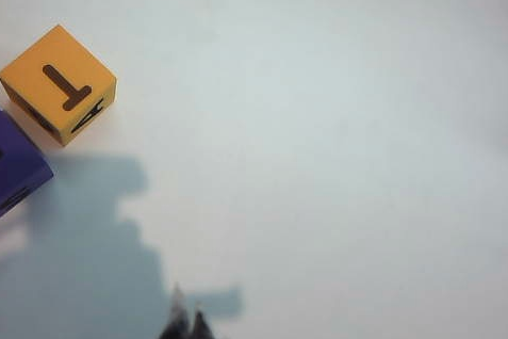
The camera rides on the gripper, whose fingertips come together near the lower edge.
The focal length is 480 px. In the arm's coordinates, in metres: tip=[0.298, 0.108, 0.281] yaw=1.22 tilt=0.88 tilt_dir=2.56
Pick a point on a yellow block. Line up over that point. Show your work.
Yellow block: at (56, 80)
Where the gripper would land: (122, 293)
Error right in the image ≈ -0.055 m
Error up in the image ≈ 0.126 m
Image right, in the arm's axes = (cos(yaw), sin(yaw)) = (cos(1.22), sin(1.22)) = (0.344, 0.939)
Image up, in the arm's axes = (-sin(yaw), cos(yaw)) = (-0.939, 0.344)
Move = error right × image right + error up × image up = -0.055 × (0.344, 0.939) + 0.126 × (-0.939, 0.344) = (-0.137, -0.008) m
Goal = tip + move = (0.298, 0.108) + (-0.137, -0.008) = (0.161, 0.100) m
Distance to move = √((-0.137)² + (-0.008)²) = 0.137 m
Already lined up (within 0.02 m)? 0.137 ≥ 0.02, so no
